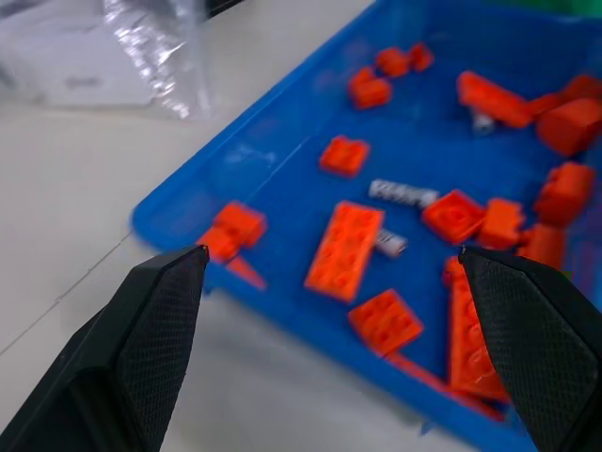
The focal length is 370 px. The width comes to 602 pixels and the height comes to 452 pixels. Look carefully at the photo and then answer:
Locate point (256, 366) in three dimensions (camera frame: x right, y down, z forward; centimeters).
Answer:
(-2.5, 7.7, 20.3)

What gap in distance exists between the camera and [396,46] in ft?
1.26

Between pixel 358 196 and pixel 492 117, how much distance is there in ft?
0.44

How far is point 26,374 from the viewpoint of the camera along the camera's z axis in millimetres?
216

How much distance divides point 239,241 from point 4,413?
16.2cm

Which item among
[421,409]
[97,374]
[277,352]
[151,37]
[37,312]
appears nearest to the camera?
[97,374]

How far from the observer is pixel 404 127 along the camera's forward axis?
1.026ft

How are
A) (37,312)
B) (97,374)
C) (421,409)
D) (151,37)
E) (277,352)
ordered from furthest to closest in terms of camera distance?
(151,37) > (37,312) > (277,352) > (421,409) > (97,374)

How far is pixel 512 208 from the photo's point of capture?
235 millimetres

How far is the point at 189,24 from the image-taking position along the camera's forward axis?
1.109 ft

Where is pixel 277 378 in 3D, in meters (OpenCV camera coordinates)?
(-0.013, 0.082, 0.199)

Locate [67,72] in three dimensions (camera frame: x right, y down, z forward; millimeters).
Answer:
(-219, -146, 339)

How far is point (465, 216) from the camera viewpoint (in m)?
0.24

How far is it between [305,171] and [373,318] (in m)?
0.13

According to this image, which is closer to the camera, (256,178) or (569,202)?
(569,202)

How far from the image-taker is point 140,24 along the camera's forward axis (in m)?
0.31

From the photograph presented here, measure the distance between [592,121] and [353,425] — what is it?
0.26 meters

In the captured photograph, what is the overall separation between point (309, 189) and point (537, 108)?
0.20 m

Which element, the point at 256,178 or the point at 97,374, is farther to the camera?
the point at 256,178

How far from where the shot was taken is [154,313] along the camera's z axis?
69 millimetres

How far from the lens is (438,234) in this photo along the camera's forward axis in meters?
0.24

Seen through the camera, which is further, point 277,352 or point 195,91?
point 195,91

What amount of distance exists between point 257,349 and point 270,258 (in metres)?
0.06
